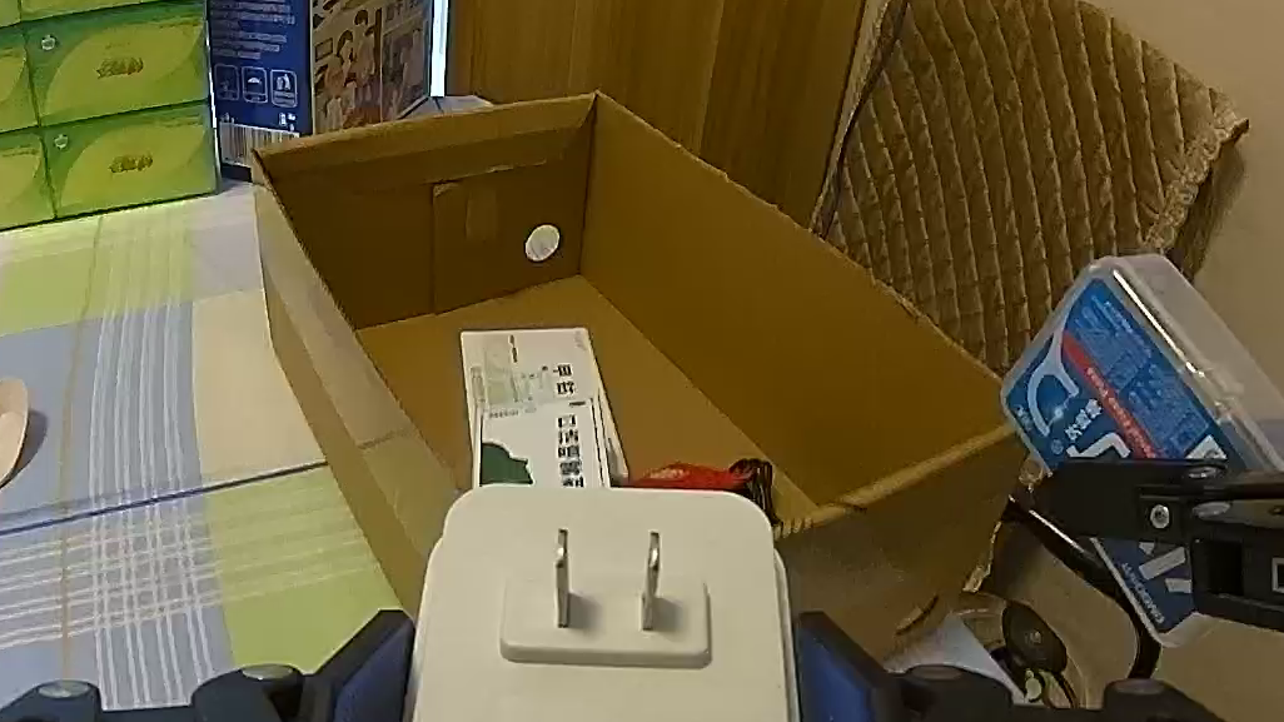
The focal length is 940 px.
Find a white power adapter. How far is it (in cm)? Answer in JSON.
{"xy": [606, 671], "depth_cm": 12.9}
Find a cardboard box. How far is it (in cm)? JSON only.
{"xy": [737, 333], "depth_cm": 49.2}
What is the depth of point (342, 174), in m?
0.482
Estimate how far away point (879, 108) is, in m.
0.940
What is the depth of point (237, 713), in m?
0.089
